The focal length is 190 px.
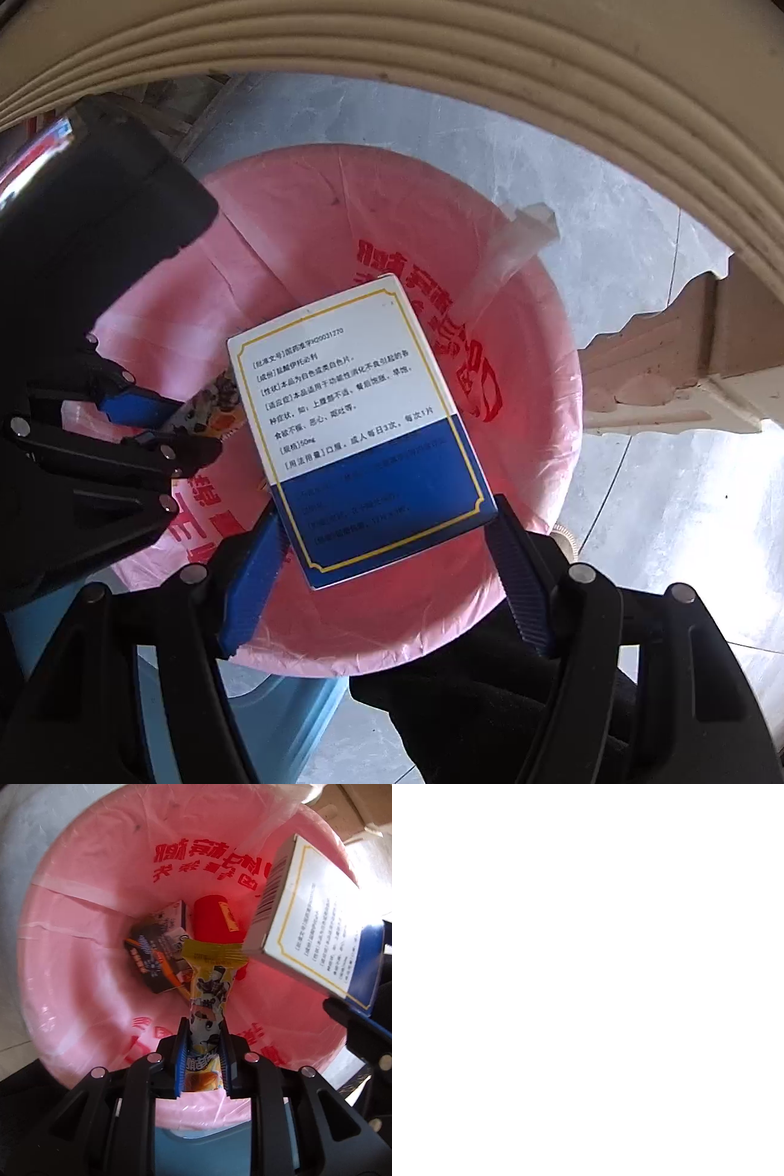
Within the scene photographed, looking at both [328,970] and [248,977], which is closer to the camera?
[328,970]

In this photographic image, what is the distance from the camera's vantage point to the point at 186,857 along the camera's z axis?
0.162 m

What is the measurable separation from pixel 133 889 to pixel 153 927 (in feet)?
0.268

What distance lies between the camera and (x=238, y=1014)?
0.773 ft

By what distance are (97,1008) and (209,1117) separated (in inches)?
4.94

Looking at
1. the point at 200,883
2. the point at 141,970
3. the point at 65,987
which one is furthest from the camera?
the point at 141,970

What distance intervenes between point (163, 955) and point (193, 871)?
0.115 m

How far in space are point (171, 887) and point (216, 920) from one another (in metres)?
0.076

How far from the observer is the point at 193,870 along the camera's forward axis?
0.630 ft

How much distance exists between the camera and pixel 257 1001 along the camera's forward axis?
0.236m

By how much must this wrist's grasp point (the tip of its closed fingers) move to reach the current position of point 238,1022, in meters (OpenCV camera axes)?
(0.047, 0.021, 0.093)

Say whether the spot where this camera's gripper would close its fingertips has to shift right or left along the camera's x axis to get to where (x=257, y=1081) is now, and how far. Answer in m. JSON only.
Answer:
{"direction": "right", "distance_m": 0.018}

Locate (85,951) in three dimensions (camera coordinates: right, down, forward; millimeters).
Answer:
(-91, -24, 132)

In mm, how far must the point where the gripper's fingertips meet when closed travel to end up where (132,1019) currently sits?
88

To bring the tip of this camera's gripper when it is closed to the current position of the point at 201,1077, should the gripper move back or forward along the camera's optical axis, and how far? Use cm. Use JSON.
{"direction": "back", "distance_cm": 2.9}

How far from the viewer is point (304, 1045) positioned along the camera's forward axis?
0.477 feet

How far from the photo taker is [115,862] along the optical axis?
0.109 metres

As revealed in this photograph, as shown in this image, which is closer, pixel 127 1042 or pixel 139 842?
pixel 139 842

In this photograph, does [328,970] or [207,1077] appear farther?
[207,1077]

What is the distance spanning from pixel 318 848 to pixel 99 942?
208mm

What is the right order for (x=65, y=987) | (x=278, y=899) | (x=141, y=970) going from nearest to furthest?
1. (x=278, y=899)
2. (x=65, y=987)
3. (x=141, y=970)

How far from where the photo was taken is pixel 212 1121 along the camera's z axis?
113 millimetres

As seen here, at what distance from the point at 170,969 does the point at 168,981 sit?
0.017 meters

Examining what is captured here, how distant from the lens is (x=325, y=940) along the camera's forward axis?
0.191 feet

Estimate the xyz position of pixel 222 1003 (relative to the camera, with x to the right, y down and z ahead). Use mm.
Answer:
(14, 13, 99)

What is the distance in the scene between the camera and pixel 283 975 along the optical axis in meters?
0.212

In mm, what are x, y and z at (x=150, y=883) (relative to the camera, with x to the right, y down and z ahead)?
(-53, -109, 186)
